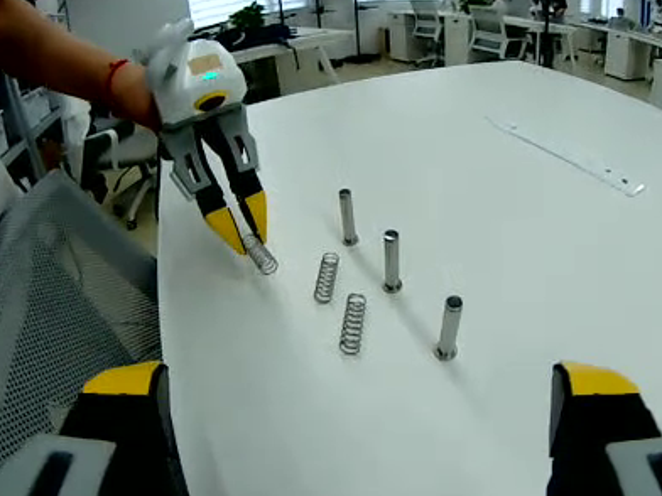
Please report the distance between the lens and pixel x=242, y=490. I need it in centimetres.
The camera is 18.9 centimetres from pixel x=242, y=490.
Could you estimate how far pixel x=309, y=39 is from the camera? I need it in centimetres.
Its depth is about 204.1 centimetres.
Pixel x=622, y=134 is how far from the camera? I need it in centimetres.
I'd say 51.3 centimetres.
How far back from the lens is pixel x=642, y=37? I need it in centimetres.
The camera is 281.9 centimetres from pixel x=642, y=37.
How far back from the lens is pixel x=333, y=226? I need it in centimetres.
Pixel x=333, y=226 sits about 39.7 centimetres away.
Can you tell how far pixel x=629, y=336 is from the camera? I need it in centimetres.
It's 21.7 centimetres away.
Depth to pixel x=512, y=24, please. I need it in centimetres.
Its depth is about 273.7 centimetres.
